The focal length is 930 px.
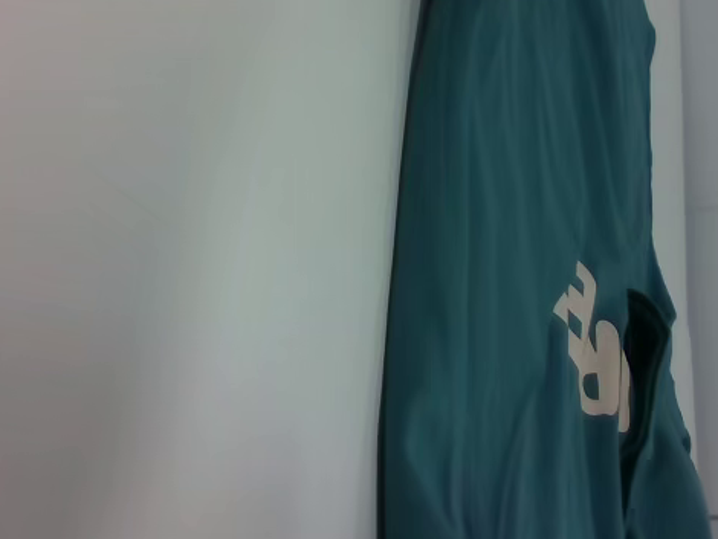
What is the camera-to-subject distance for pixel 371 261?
223mm

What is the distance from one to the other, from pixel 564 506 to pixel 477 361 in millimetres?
118

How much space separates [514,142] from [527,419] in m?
0.096

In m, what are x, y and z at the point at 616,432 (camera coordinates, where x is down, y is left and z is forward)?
(0.076, -0.119, 0.435)

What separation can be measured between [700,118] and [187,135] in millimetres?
1182

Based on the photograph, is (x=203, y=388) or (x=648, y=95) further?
(x=648, y=95)

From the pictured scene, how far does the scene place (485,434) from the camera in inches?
10.86

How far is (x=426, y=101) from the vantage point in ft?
0.824

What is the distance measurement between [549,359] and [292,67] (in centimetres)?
20.4

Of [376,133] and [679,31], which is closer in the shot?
[376,133]

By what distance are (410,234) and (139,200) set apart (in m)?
0.111

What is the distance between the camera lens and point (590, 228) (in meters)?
0.455

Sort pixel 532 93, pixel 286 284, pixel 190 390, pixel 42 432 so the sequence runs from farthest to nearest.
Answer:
1. pixel 532 93
2. pixel 286 284
3. pixel 190 390
4. pixel 42 432

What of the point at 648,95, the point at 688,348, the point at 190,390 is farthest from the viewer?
the point at 688,348

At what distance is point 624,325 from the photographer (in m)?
0.472

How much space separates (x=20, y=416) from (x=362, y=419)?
0.341 ft

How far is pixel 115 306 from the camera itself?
0.447ft

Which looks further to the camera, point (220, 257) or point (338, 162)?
point (338, 162)

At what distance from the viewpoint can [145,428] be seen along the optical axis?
0.141 m

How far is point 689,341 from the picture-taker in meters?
1.059

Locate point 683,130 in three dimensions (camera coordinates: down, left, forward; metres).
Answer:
(-0.183, -0.426, 1.224)

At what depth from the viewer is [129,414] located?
0.451ft

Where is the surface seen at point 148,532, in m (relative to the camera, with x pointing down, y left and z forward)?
(0.039, 0.031, 0.140)
